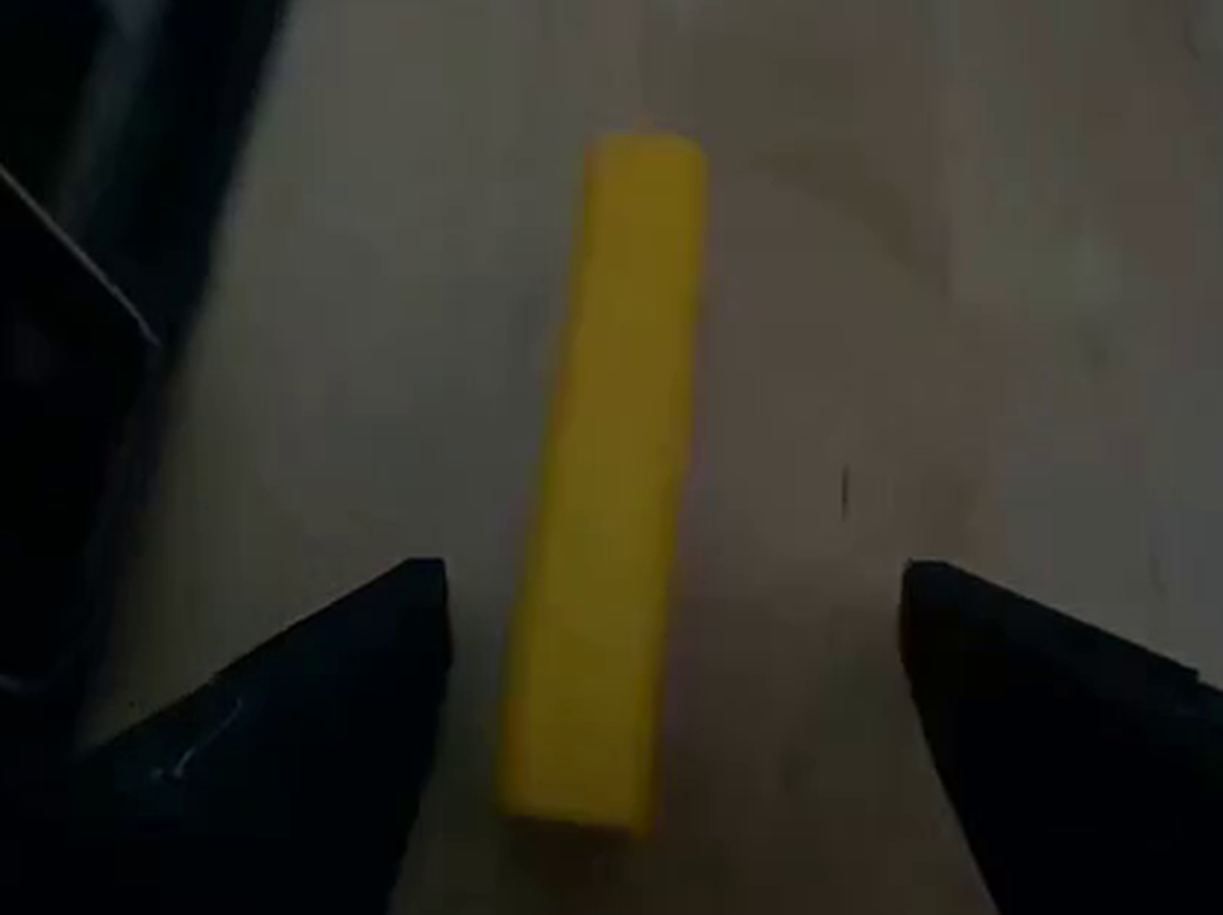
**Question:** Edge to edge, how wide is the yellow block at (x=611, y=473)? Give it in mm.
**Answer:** ~15 millimetres

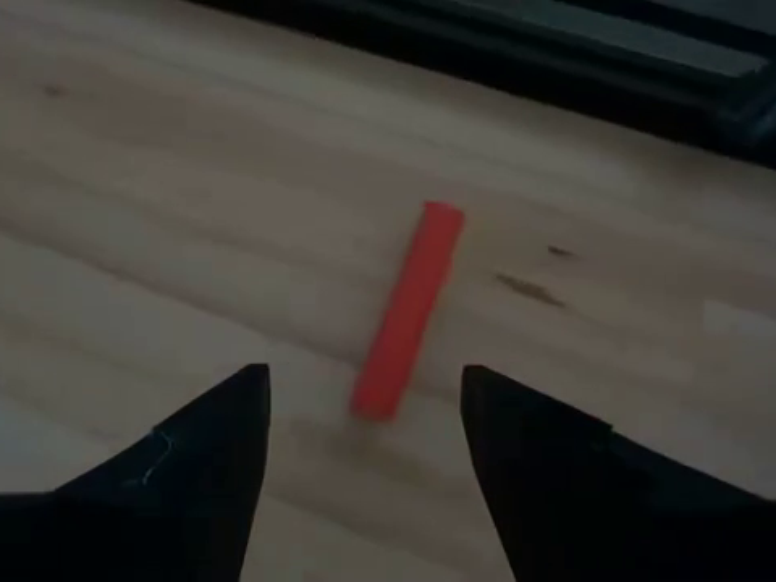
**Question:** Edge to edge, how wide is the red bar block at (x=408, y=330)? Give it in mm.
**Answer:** ~15 millimetres

